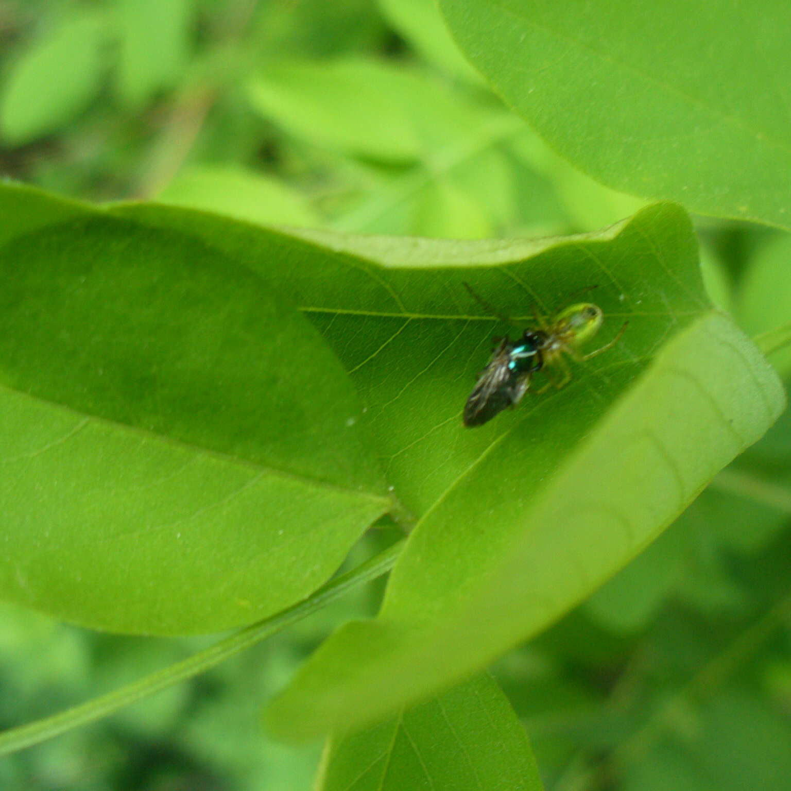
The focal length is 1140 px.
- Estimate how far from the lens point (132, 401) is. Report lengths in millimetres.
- 65 millimetres
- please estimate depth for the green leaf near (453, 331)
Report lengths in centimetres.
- 7 centimetres
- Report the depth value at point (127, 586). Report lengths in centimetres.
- 7 centimetres
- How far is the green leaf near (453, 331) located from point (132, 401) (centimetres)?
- 2 centimetres
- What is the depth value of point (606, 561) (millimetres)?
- 50 millimetres
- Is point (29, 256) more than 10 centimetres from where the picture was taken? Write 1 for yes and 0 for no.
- 0
